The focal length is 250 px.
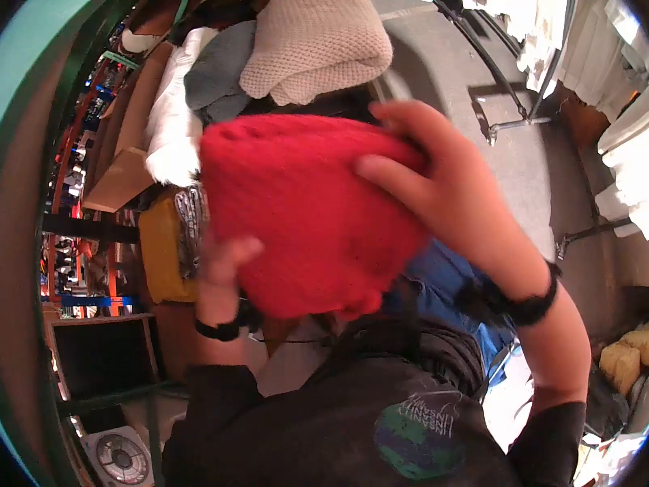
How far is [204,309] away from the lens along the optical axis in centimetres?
29.9

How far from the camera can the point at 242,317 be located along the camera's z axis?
33.3cm

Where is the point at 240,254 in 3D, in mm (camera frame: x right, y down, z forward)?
(-81, 11, 230)

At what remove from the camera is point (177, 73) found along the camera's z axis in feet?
1.716

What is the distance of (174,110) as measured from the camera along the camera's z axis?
0.524 meters

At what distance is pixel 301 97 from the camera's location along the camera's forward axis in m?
0.449

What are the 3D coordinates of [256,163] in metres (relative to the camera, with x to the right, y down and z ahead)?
(-0.045, -0.052, 0.154)

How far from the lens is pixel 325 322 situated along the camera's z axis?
0.691 meters

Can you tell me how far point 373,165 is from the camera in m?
0.160

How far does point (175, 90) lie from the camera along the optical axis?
513 mm

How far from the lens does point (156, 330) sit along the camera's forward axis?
1.137 meters
